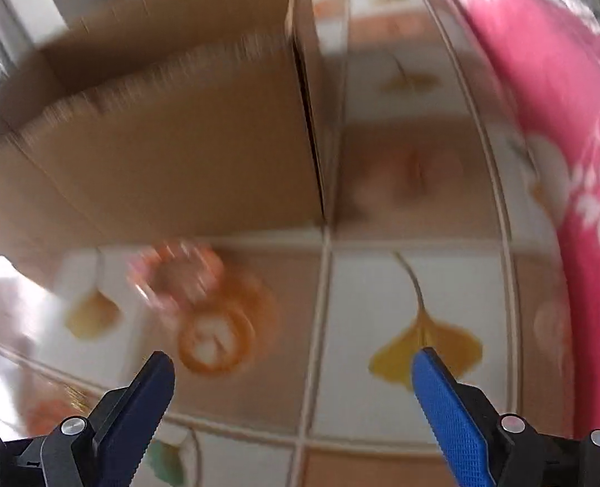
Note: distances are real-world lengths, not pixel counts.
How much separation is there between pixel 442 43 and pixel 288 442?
14.04 inches

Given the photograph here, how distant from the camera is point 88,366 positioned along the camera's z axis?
0.202 meters

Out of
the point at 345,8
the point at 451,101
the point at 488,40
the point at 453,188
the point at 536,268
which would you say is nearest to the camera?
the point at 536,268

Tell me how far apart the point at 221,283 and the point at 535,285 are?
184 mm

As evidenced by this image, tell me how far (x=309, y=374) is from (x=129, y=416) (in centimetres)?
11.5

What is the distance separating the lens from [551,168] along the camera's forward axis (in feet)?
0.641

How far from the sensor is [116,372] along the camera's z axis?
7.72 inches

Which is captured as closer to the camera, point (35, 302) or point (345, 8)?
point (35, 302)

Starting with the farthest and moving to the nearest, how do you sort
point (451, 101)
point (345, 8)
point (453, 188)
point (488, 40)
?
point (345, 8) → point (488, 40) → point (451, 101) → point (453, 188)

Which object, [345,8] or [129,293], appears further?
[345,8]

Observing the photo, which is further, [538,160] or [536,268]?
[538,160]

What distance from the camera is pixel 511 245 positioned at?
16.6cm

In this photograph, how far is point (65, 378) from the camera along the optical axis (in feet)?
0.653

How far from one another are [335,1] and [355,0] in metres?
0.027

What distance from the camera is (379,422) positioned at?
0.505 feet

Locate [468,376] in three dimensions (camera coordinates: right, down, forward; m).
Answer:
(0.082, 0.063, 0.141)

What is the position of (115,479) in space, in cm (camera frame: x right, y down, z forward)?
(-4.3, 5.4, 5.6)

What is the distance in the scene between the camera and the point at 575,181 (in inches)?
7.02

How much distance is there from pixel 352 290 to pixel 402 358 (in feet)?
0.148

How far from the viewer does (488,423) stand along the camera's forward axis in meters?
0.066

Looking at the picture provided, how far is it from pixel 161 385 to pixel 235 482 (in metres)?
0.105

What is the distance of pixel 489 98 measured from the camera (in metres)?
0.225

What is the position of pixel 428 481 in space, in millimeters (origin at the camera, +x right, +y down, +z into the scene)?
(67, 120, 134)
